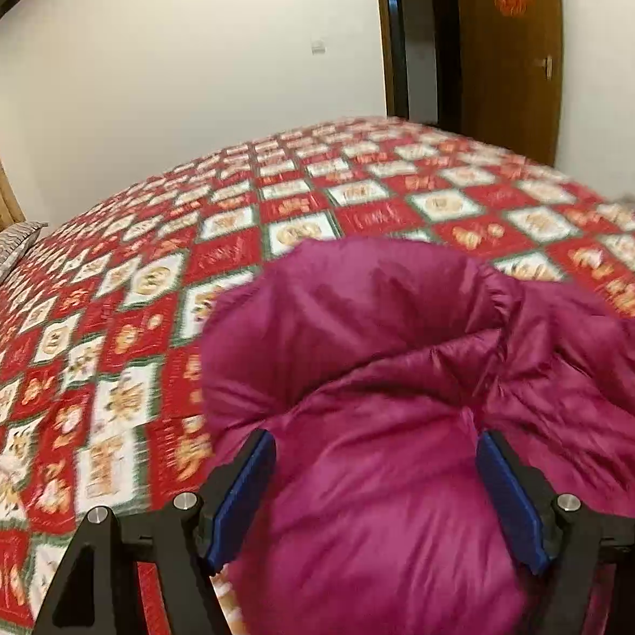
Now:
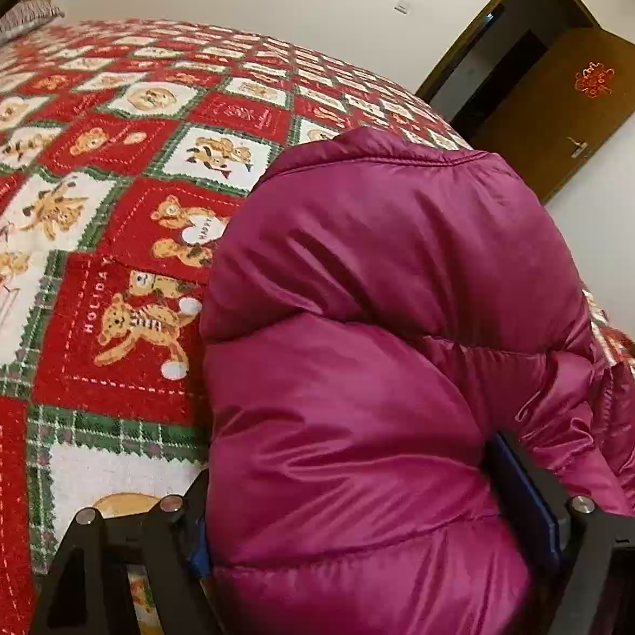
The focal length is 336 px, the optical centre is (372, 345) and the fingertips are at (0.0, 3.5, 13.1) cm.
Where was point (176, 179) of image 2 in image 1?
[192, 340]
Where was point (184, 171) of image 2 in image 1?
[195, 330]
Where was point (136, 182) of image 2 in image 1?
[167, 356]
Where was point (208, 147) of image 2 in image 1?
[206, 301]
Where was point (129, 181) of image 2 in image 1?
[163, 358]
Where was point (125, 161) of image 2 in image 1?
[155, 344]
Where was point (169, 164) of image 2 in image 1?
[183, 330]
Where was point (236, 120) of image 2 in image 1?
[218, 264]
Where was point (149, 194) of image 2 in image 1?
[178, 361]
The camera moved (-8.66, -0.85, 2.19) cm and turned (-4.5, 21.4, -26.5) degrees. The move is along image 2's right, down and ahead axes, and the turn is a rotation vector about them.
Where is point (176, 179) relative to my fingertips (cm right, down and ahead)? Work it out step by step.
In image 1: (192, 340)
Lens distortion: noticeable, but triangulation still works here
Corrected for the turn = (192, 340) rotated by (4.5, -21.4, 26.5) degrees = (18, 163)
Shift in x = 18 - 176 = -158 px
Pixels from centre = 18 - 372 = -354 px
Depth = (focal length * move right - pixels from centre * move ahead) / shift = (336 * (-8.66) - (-354) * 2.19) / (-158) = (-2909.76 - (-775.26)) / (-158) = -2134.5 / (-158) = 13.5 cm
Right of the camera: about -10.1 cm
Down from the camera: about -8.5 cm
From the fingertips = (right, down, depth) - fingertips = (-10.1, -8.5, 13.5) - (0.0, 3.5, 13.1) = (-10.1, -12.0, 0.4) cm
Between the fingers? no
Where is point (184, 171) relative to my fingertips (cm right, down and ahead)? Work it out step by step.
In image 1: (195, 330)
Lens distortion: too large to triangulate
Depth: about 15.1 cm
Right of the camera: about -10.8 cm
Down from the camera: about -10.0 cm
From the fingertips = (right, down, depth) - fingertips = (-10.8, -10.0, 15.1) - (0.0, 3.5, 13.1) = (-10.8, -13.5, 2.0) cm
Between the fingers? no
